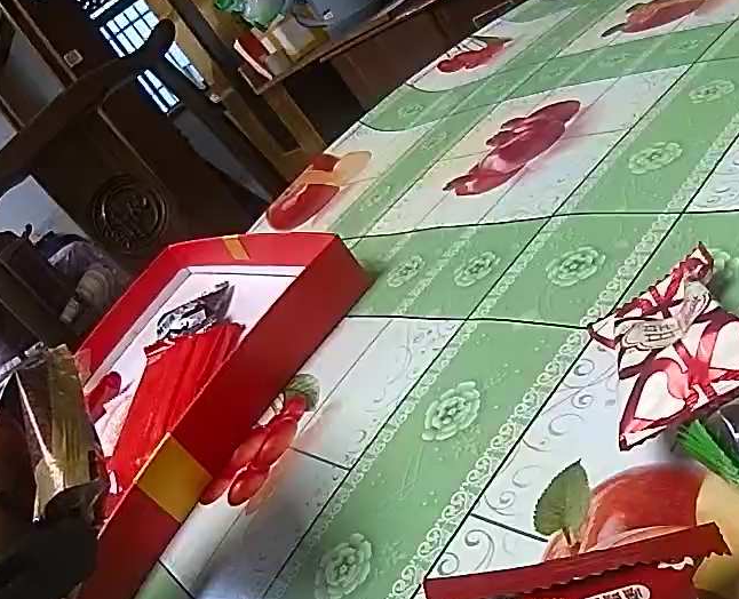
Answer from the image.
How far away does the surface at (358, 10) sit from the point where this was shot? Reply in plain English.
From the viewpoint of this photo, the surface at (358, 10) is 72.8 inches away.

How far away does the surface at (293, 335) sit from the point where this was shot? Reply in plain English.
From the viewpoint of this photo, the surface at (293, 335) is 12.4 inches away.

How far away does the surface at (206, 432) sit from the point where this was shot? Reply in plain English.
From the viewpoint of this photo, the surface at (206, 432) is 11.5 inches away.

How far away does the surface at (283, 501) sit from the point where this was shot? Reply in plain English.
From the viewpoint of this photo, the surface at (283, 501) is 9.6 inches away.

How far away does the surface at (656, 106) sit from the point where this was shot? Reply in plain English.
From the viewpoint of this photo, the surface at (656, 106) is 12.0 inches away.

